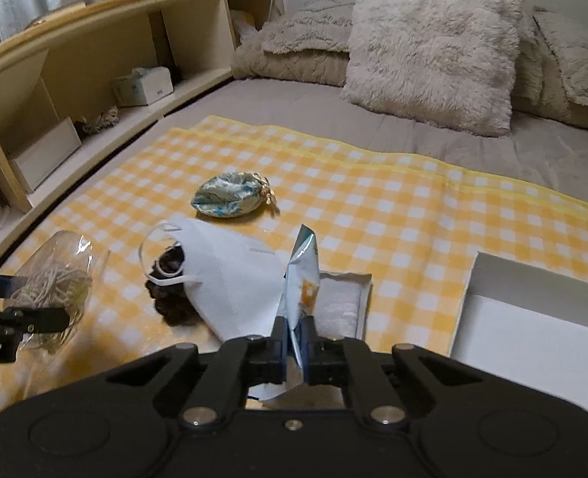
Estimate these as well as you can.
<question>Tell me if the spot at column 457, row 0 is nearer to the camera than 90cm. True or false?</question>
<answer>true</answer>
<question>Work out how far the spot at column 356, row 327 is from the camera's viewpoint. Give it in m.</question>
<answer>0.247m</answer>
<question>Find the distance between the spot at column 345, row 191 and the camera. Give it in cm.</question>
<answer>40.8cm</answer>
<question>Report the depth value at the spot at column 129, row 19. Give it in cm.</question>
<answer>67.7cm</answer>
